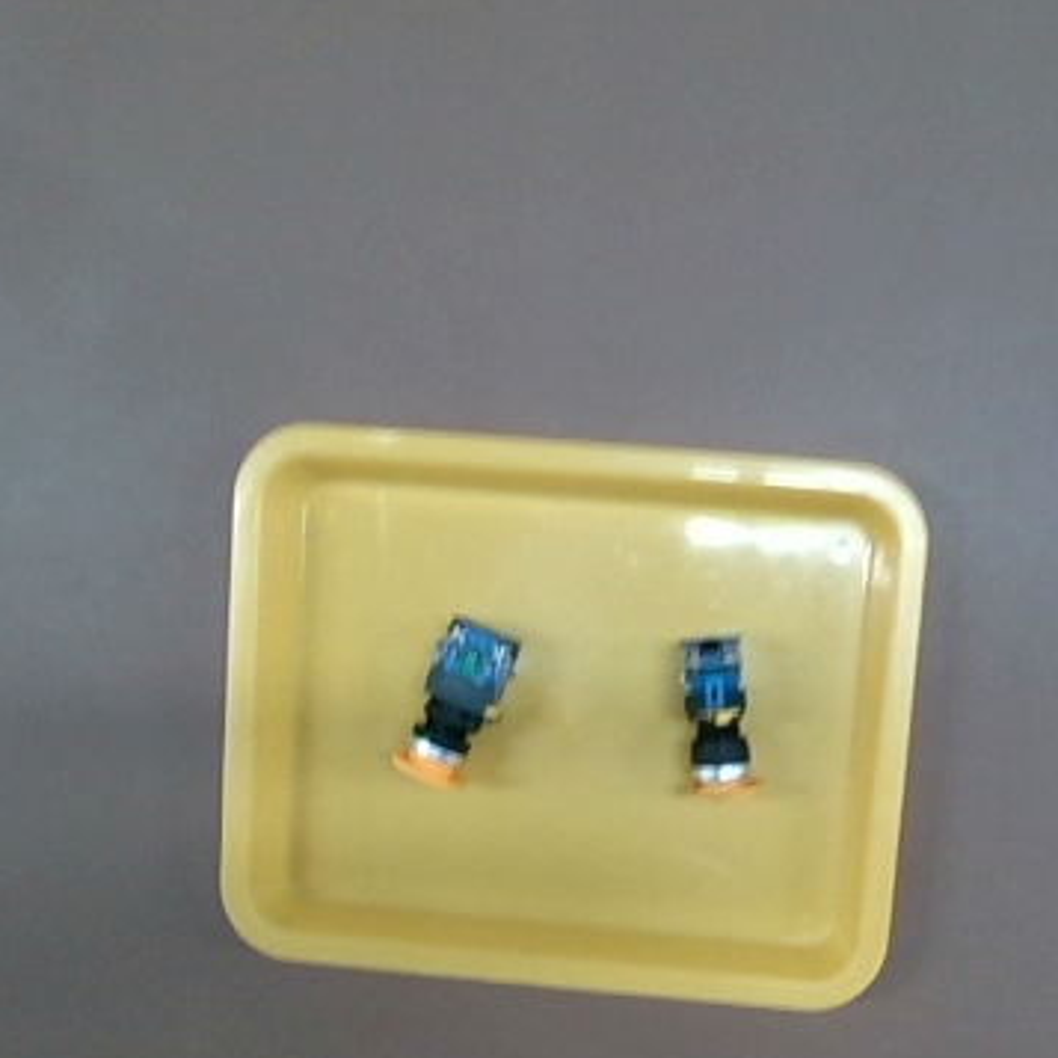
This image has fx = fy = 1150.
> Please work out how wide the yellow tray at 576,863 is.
Roughly 33.0 cm.
